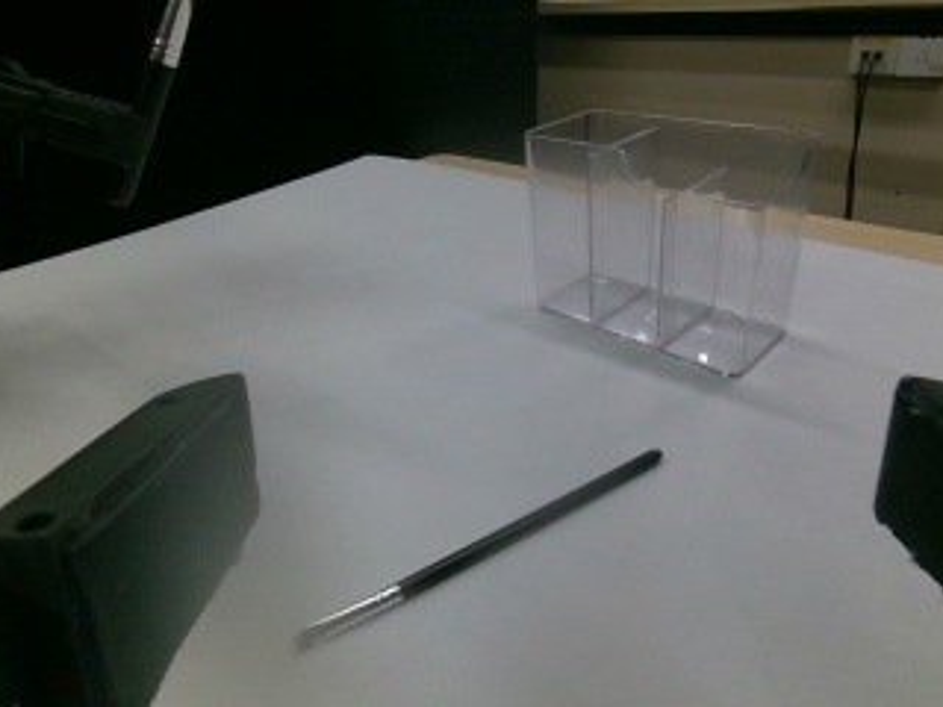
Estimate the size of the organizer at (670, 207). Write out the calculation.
Actual span ≈ 13.0 cm
Edges: (532, 224), (795, 257)
Span in pixels = √((795 - 532)² + (257 - 224)²) = 265 px
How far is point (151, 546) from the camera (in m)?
0.066
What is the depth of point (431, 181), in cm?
60.5
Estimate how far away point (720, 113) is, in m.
1.492
